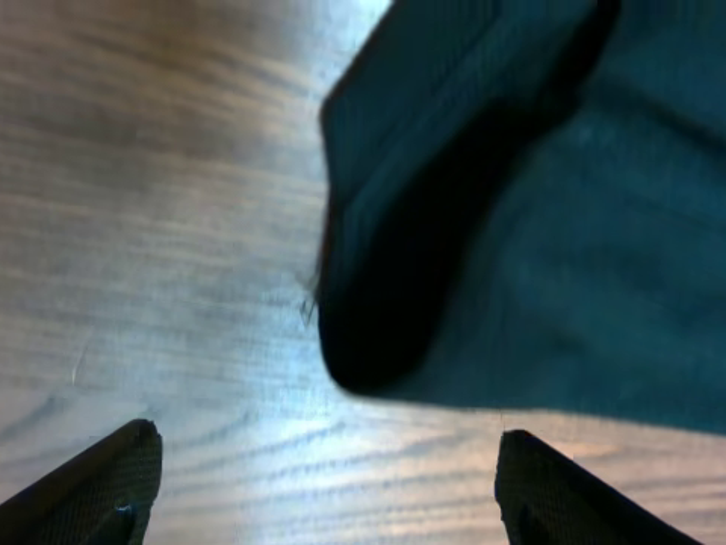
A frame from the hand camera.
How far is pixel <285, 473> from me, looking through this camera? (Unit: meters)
0.178

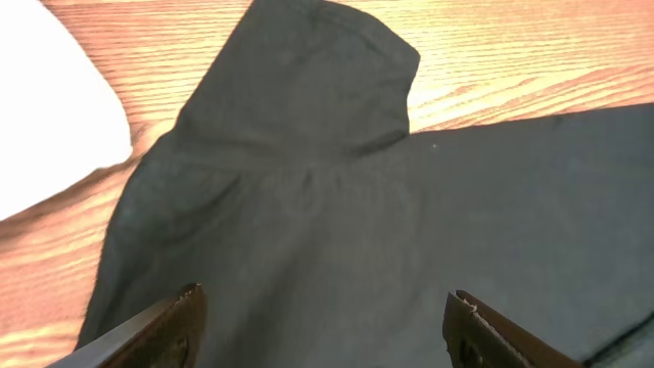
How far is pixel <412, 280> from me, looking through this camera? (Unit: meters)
0.270

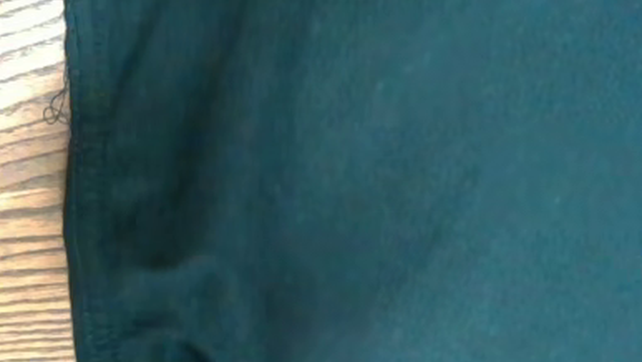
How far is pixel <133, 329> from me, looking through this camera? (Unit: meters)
0.187

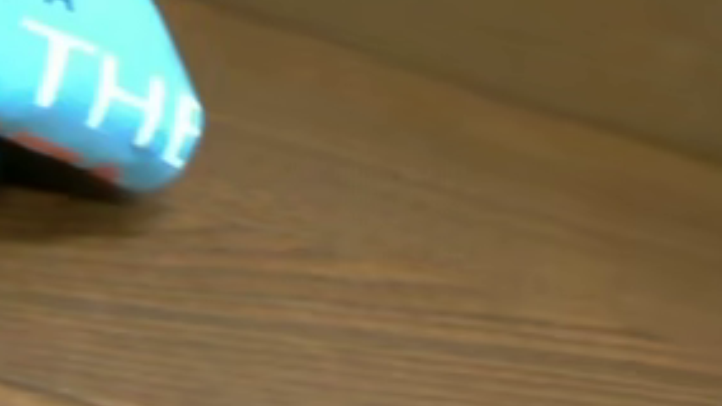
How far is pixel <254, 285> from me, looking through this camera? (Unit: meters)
0.372

